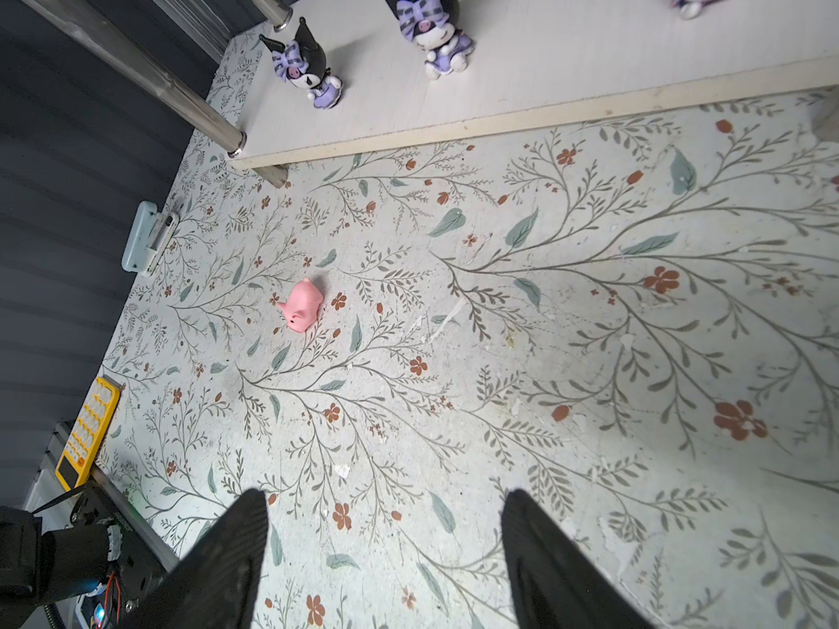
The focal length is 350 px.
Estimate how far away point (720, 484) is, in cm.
17.1
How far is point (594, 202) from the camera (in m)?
0.239
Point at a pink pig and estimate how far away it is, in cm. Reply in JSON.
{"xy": [303, 304], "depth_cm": 32.9}
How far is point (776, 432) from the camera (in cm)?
16.6
